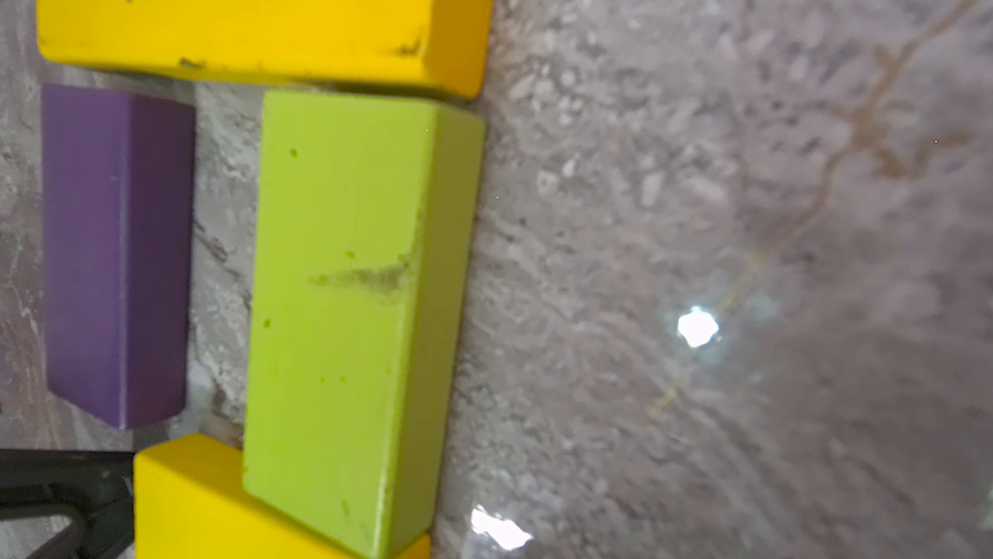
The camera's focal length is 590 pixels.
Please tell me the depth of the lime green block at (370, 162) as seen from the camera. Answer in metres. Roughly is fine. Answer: about 0.08 m
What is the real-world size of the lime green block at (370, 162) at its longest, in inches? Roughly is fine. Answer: about 2 in
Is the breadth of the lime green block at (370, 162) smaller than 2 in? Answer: yes
